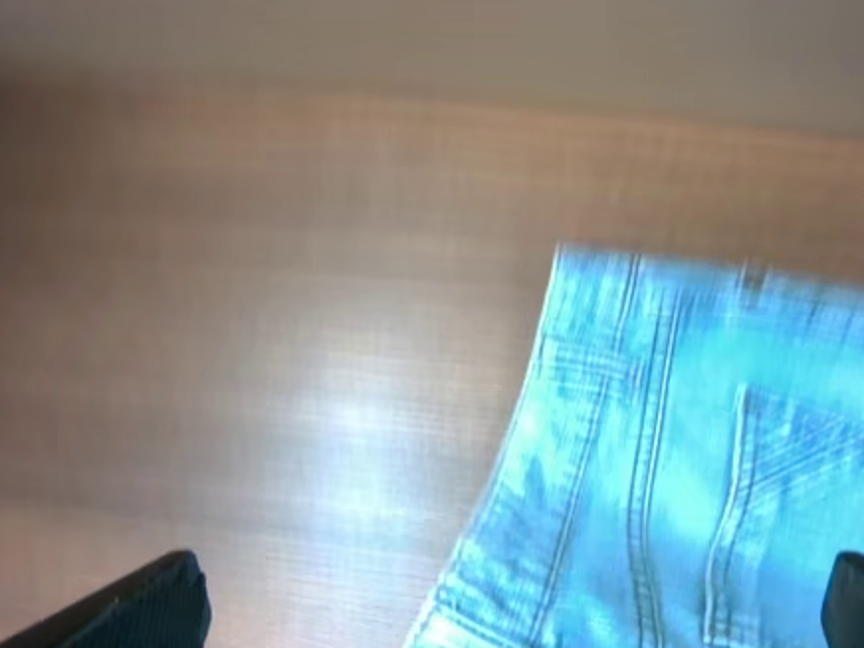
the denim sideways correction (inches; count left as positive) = -4.8
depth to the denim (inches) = 12.0
